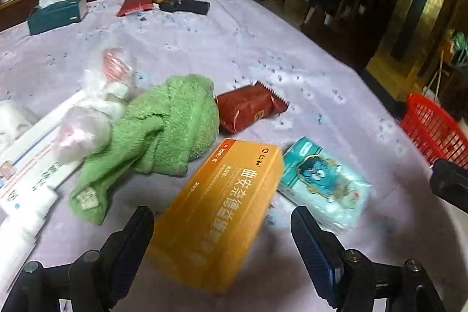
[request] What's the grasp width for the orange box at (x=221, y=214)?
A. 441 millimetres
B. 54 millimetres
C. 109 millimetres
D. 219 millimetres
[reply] B
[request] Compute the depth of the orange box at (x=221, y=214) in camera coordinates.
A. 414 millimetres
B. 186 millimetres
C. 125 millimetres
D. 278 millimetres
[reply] C
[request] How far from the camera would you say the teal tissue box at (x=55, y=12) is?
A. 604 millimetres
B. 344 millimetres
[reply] B
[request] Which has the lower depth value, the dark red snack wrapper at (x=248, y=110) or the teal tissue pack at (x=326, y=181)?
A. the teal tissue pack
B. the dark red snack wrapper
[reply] A
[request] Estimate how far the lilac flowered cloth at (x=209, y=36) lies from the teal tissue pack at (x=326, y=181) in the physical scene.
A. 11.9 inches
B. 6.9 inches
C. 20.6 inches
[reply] A
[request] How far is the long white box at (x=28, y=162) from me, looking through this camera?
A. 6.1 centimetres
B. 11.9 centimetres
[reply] B
